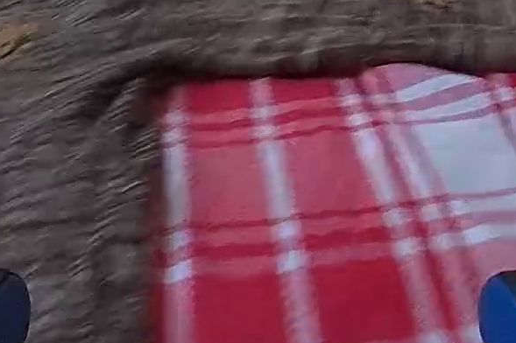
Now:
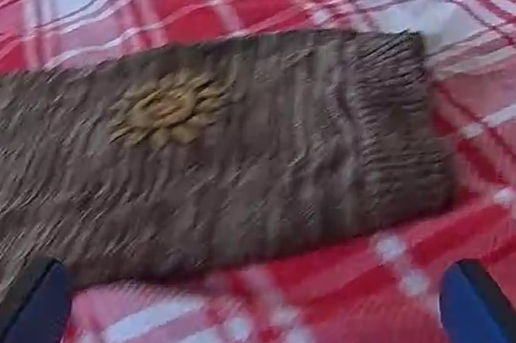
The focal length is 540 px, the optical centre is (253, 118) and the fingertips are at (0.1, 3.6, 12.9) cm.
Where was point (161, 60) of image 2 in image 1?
out of view
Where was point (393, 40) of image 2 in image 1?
out of view
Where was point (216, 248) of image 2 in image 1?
[480, 55]
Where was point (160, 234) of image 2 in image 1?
[440, 42]
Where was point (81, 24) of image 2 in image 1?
out of view
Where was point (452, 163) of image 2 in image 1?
out of view
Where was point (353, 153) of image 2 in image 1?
out of view
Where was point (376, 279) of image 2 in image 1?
out of view
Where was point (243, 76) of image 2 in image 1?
out of view
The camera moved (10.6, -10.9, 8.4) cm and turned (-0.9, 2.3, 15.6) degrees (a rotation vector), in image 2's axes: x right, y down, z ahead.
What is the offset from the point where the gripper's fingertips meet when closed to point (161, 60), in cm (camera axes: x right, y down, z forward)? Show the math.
In image 1: out of view, so can't triangulate
Depth by eye ~ 28.6 cm
Right of the camera = (x - centre x) * depth / focal length = (161 - 253) * 28.6 / 540 = -4.9 cm
Down from the camera = (y - centre y) * depth / focal length = (60 - 118) * 28.6 / 540 = -3.1 cm
Offset = (right, down, depth) - fingertips = (-4.9, -3.1, 28.6) - (0.1, 3.6, 12.9) = (-5.0, -6.7, 15.7) cm
Is that point where the fingertips would close? no
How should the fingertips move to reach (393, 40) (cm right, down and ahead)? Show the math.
In image 1: out of view, so can't triangulate
Depth by eye ~ 23.1 cm
Right of the camera ~ 6.2 cm
Down from the camera ~ -3.4 cm
Offset = (right, down, depth) - fingertips = (6.2, -3.4, 23.1) - (0.1, 3.6, 12.9) = (6.1, -7.0, 10.2) cm
Is that point where the fingertips would close? no
